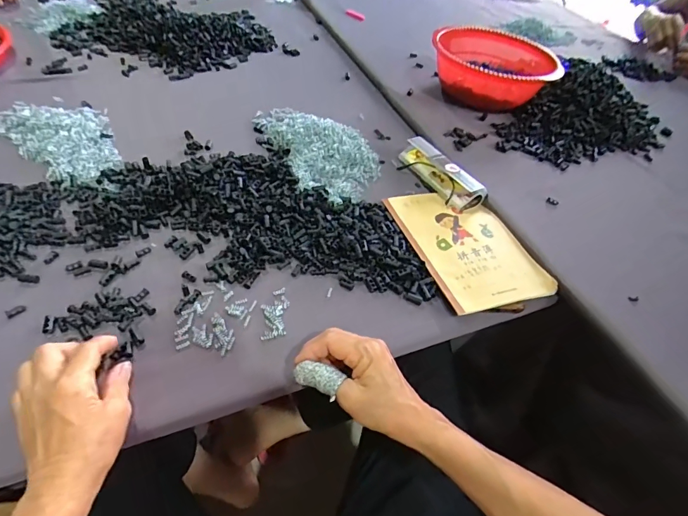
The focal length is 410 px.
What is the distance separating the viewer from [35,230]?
0.486 m

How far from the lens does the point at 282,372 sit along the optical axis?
40.0 cm

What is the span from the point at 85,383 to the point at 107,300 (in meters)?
0.132

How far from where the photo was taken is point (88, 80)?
75.0 cm

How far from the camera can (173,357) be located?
15.64 inches

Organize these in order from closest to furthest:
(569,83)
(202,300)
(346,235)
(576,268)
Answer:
(202,300), (346,235), (569,83), (576,268)

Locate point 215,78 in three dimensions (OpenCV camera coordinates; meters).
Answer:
(-0.254, -0.354, 0.810)

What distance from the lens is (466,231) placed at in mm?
556

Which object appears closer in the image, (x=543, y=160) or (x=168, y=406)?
(x=168, y=406)

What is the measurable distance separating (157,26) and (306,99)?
0.361 meters

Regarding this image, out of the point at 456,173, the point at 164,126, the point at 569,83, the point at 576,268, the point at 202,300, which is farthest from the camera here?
the point at 576,268

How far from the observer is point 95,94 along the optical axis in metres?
0.715

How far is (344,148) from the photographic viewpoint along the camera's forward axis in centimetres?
64.7

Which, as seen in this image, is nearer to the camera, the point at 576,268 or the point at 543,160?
the point at 543,160

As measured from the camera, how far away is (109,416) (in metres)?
0.319

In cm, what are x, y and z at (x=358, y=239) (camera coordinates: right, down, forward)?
(1.9, -2.4, 51.5)

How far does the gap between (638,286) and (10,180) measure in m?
1.156

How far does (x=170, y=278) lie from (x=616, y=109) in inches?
33.07

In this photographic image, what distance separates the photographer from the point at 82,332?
0.400 metres

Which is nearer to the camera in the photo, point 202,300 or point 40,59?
point 202,300

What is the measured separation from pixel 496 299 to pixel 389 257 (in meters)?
0.134

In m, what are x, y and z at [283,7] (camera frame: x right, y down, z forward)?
(-0.172, -0.709, 1.160)

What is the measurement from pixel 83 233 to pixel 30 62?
53.3cm
